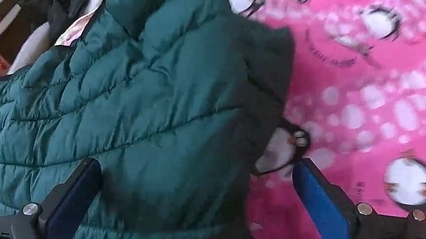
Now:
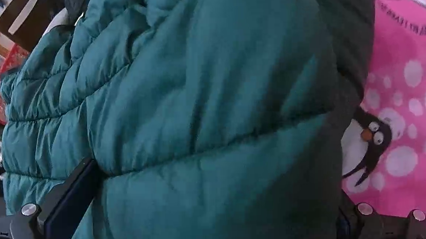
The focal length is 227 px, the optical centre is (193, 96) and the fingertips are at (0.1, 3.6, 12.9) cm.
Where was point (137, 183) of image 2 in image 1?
[132, 150]
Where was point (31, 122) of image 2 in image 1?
[31, 121]
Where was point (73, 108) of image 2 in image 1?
[73, 111]
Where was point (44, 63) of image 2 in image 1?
[44, 75]
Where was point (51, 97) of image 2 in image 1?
[53, 102]
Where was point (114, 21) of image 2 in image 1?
[115, 49]
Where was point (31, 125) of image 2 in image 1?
[31, 124]
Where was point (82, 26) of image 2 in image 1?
[83, 49]
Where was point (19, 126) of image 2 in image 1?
[20, 124]
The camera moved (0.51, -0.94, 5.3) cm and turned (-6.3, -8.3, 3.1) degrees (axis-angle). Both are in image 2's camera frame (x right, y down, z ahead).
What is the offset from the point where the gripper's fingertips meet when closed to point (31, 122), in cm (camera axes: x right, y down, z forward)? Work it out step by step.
Same point in image 1: (31, 121)
Lens distortion: noticeable, but triangulation still works here
Corrected for the turn = (31, 121) rotated by (6.3, 8.3, -3.1) degrees = (78, 102)
Disparity in x = 78 - 31 = 47 px
Pixels from centre = 78 - 193 = -115 px
Depth = (focal length * move right - pixels from centre * move ahead) / disparity = (227 * 0.51 - (-115) * 5.3) / 47 = (115.77 - (-609.5)) / 47 = 725.27 / 47 = 15.4 cm
Right of the camera ≈ -13.7 cm
Down from the camera ≈ 2.2 cm
From the fingertips = (right, down, depth) - fingertips = (-13.7, 2.2, 15.4) - (0.1, 3.6, 12.9) = (-13.8, -1.4, 2.5) cm
If I closed now, would that point be between the fingertips? no
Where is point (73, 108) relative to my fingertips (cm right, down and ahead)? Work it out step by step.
Same point in image 1: (73, 111)
Lens distortion: noticeable, but triangulation still works here
Corrected for the turn = (73, 111) rotated by (6.3, 8.3, -3.1) degrees = (113, 91)
Disparity in x = 113 - 73 = 40 px
Pixels from centre = 113 - 193 = -80 px
Depth = (focal length * move right - pixels from centre * move ahead) / disparity = (227 * 0.51 - (-80) * 5.3) / 40 = (115.77 - (-424)) / 40 = 539.77 / 40 = 13.5 cm
Right of the camera ≈ -7.9 cm
Down from the camera ≈ 0.8 cm
From the fingertips = (right, down, depth) - fingertips = (-7.9, 0.8, 13.5) - (0.1, 3.6, 12.9) = (-8.0, -2.8, 0.6) cm
If I closed now, would that point be between the fingertips? no
